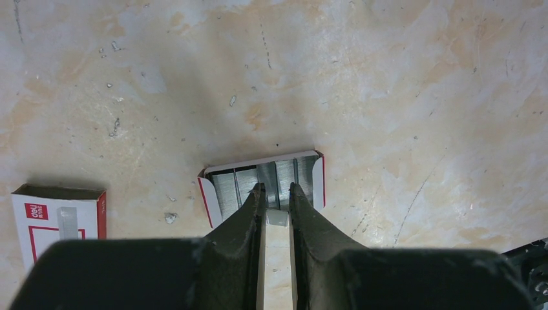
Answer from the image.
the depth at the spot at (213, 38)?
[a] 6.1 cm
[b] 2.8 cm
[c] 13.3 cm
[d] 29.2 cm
c
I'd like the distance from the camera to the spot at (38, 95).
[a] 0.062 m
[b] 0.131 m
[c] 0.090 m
b
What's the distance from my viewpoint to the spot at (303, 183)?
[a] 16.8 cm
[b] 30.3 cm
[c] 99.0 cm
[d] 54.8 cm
a
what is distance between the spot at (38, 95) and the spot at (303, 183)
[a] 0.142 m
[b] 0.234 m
a
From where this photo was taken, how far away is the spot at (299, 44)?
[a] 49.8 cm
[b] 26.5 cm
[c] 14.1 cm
c
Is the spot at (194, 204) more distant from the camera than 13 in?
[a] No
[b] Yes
a
